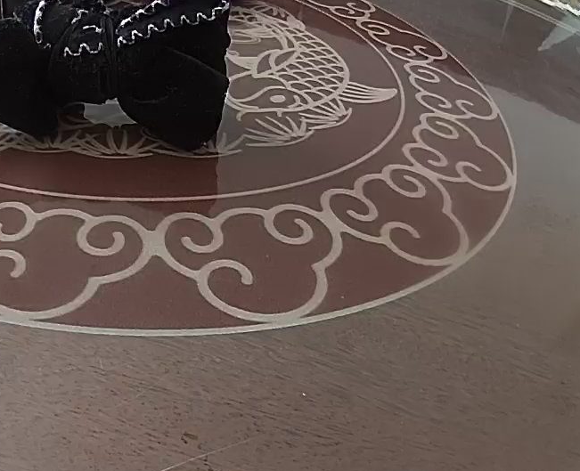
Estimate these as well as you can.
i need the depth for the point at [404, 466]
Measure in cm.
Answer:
Roughly 12.3 cm.
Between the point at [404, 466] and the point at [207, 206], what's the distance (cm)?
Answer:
Roughly 9.8 cm.
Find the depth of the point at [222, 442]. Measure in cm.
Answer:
Roughly 11.8 cm.
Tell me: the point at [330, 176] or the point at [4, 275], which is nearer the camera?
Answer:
The point at [4, 275].
